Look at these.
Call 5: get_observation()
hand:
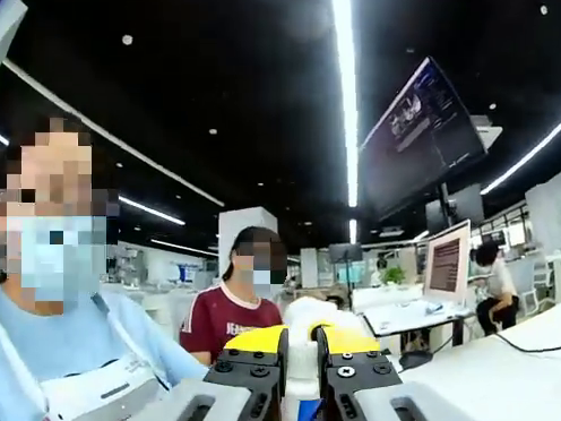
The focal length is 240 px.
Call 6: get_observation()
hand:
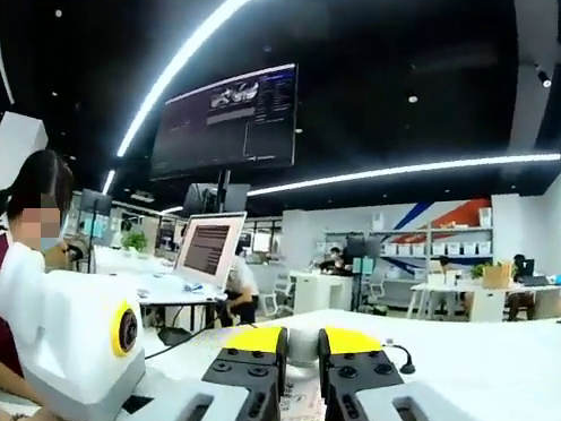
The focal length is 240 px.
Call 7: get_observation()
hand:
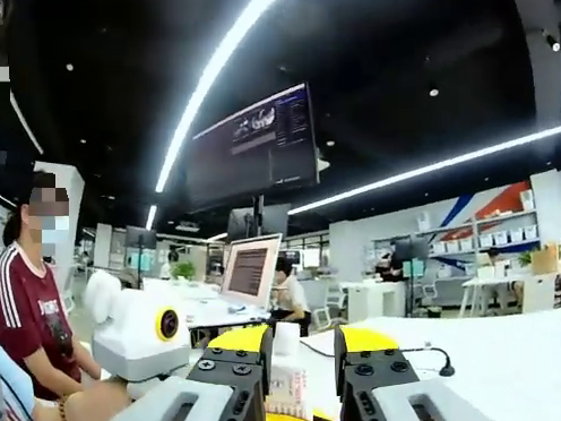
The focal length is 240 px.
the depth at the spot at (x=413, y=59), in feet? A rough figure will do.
6 ft.

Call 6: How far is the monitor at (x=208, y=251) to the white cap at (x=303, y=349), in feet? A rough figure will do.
2 ft.

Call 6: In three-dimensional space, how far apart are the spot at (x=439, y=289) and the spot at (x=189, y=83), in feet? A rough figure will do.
13 ft.

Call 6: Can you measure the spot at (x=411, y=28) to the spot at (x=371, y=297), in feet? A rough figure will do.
15 ft.

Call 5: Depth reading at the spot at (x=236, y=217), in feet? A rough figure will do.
16 ft.

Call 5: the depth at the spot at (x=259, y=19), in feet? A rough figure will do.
5 ft.

